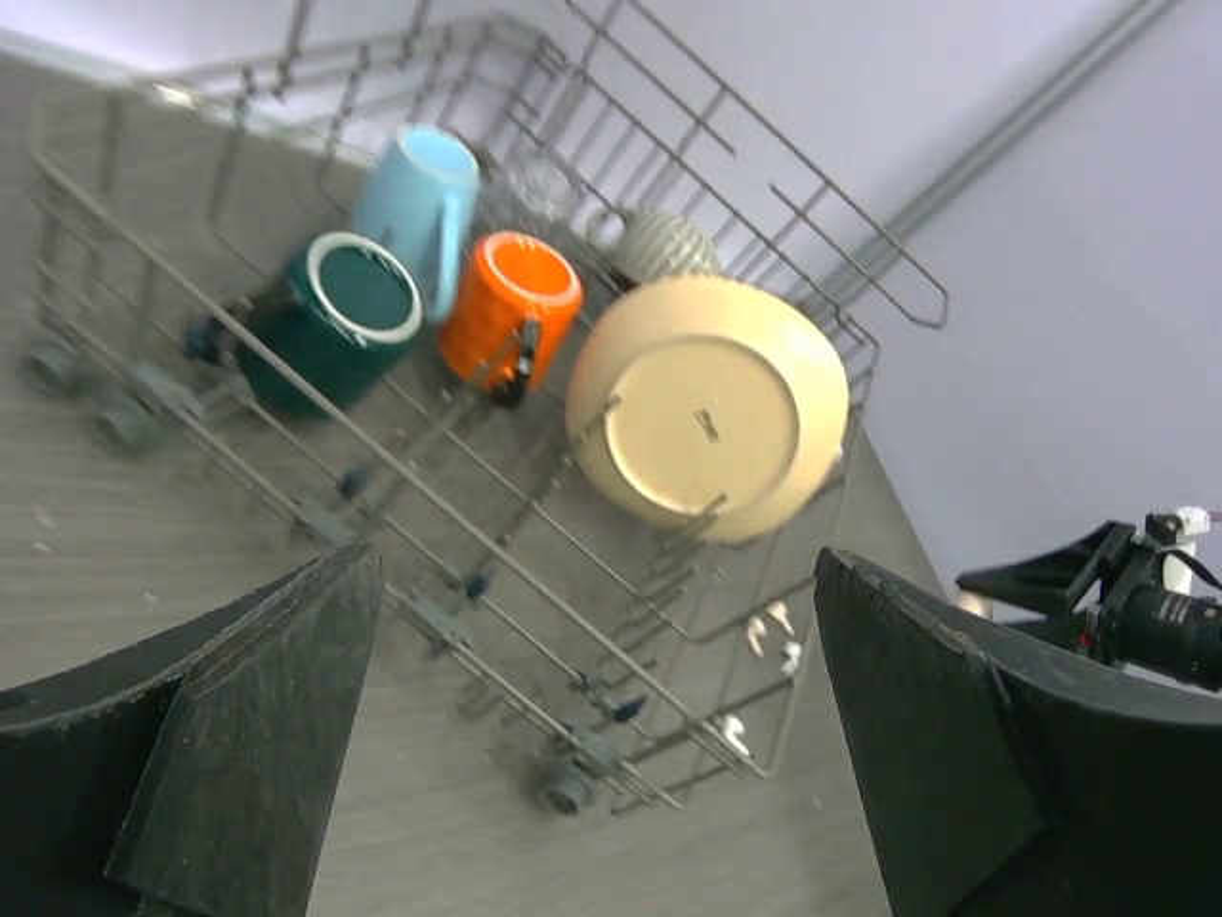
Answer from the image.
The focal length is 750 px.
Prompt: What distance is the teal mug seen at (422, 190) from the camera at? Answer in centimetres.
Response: 49.3

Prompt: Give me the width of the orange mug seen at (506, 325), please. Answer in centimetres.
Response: 7.9

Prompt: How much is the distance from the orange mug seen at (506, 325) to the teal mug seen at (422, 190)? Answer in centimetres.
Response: 10.3

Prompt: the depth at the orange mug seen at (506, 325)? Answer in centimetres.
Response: 51.0

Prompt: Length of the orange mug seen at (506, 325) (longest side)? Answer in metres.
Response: 0.112

